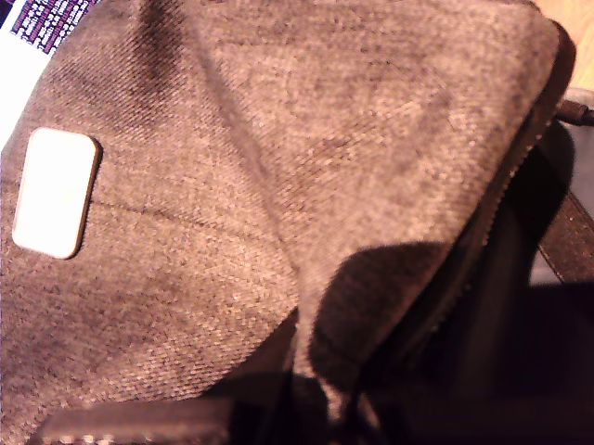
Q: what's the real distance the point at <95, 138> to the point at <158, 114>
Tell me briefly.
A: Close to 3.0 cm.
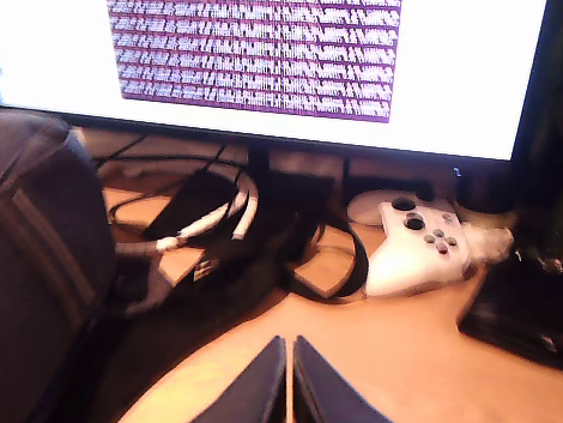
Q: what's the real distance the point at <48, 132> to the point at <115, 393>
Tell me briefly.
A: Close to 20.8 cm.
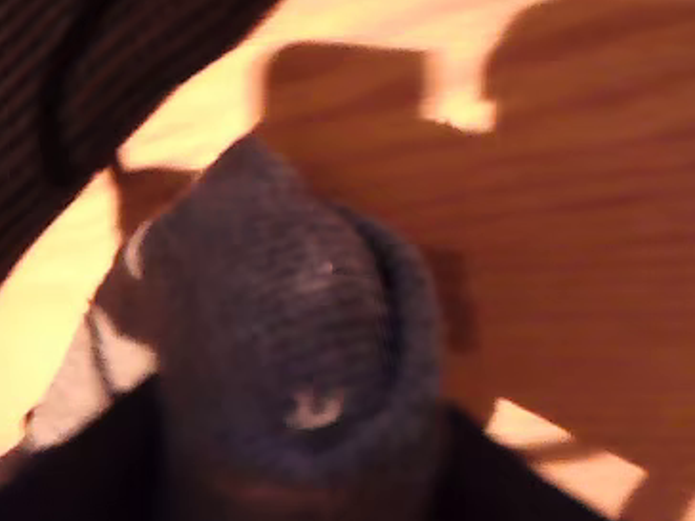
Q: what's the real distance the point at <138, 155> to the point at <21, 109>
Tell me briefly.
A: Close to 2.1 cm.
